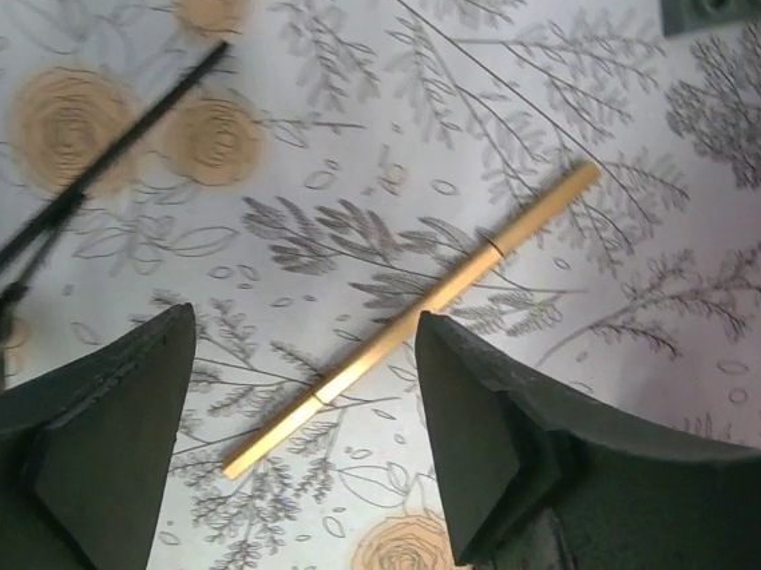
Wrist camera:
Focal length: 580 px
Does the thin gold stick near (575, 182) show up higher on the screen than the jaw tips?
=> yes
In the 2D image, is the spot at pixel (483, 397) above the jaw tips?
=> no
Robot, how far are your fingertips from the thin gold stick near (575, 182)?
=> 4.0 inches
